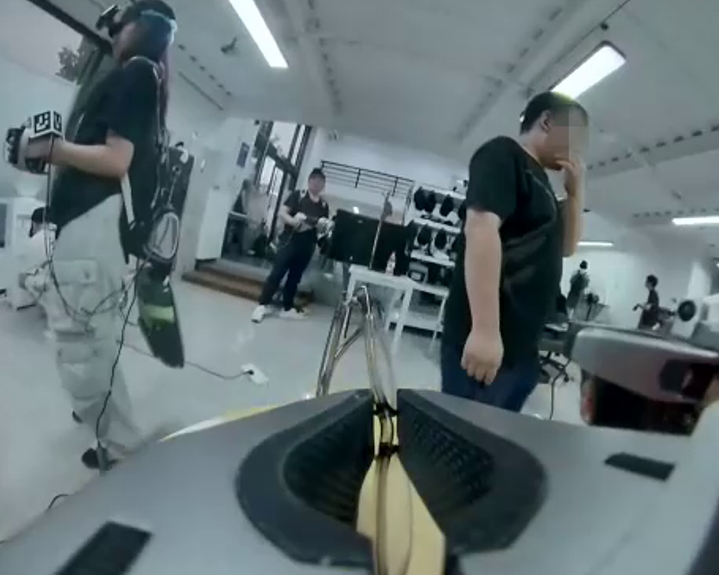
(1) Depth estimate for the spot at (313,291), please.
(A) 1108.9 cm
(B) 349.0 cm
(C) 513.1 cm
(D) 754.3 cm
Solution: (B)
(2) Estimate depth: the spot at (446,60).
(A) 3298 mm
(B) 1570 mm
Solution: (B)
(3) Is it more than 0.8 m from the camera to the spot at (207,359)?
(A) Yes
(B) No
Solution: (A)
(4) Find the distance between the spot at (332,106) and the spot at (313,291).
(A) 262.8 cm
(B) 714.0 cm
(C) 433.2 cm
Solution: (A)
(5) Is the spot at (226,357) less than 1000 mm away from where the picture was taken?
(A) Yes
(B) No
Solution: (B)
